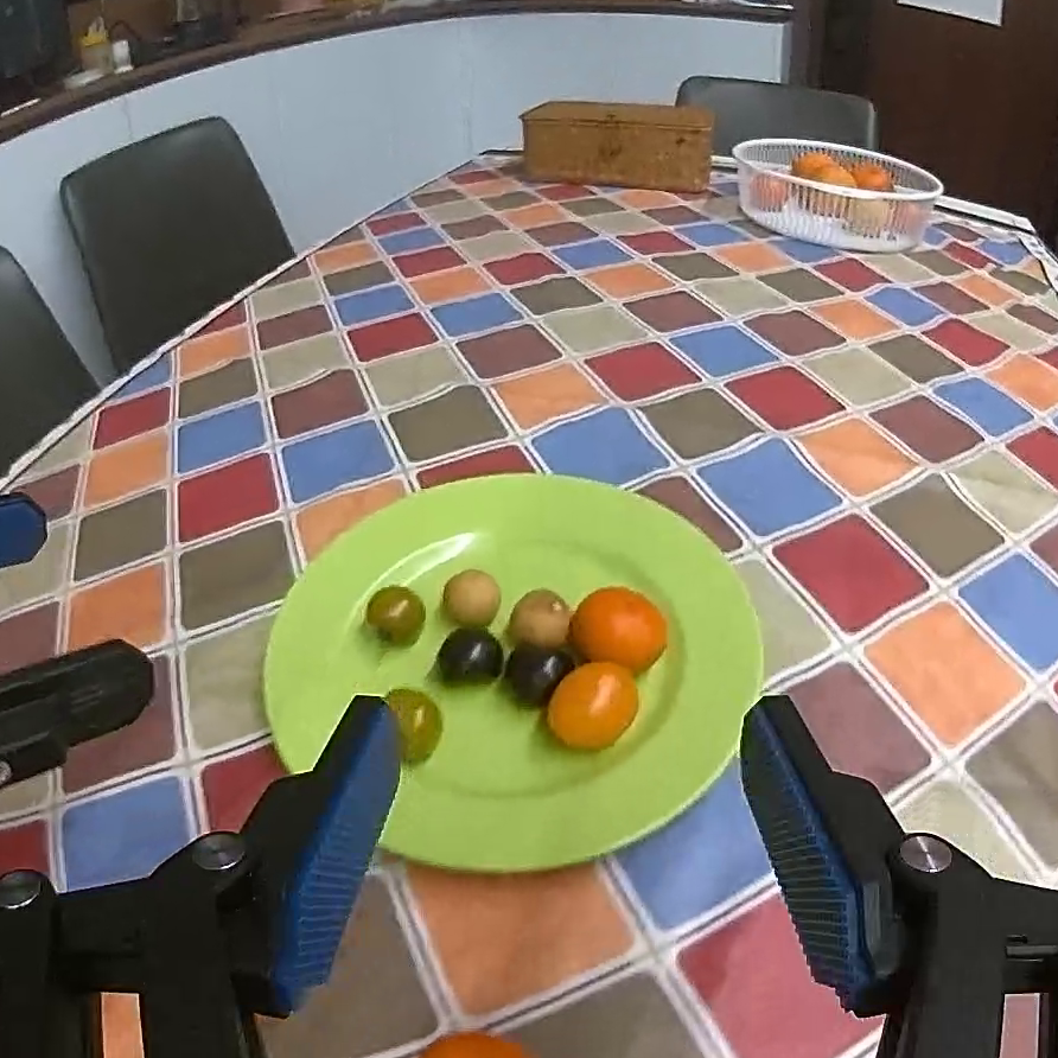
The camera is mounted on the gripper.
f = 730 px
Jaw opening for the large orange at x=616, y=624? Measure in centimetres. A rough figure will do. roughly 4 centimetres
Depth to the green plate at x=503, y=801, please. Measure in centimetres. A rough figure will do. 26 centimetres from the camera.
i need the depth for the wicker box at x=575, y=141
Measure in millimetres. About 889 millimetres.
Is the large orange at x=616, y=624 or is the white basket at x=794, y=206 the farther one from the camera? The white basket is the farther one.
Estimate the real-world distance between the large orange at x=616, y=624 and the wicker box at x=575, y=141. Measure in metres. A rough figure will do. Somewhere around 0.80 metres.
